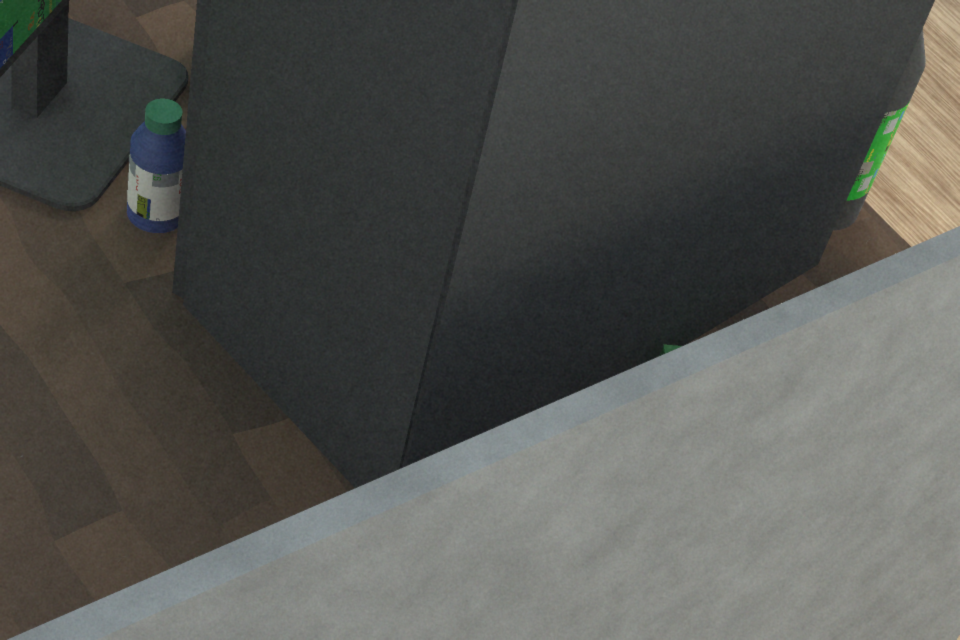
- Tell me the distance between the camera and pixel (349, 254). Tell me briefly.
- Approximately 1.37 m.
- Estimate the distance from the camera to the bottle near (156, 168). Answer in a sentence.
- Its depth is about 1.59 m.
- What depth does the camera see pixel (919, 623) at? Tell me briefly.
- Estimated at 1.83 m.
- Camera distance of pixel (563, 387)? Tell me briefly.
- About 1.55 m.
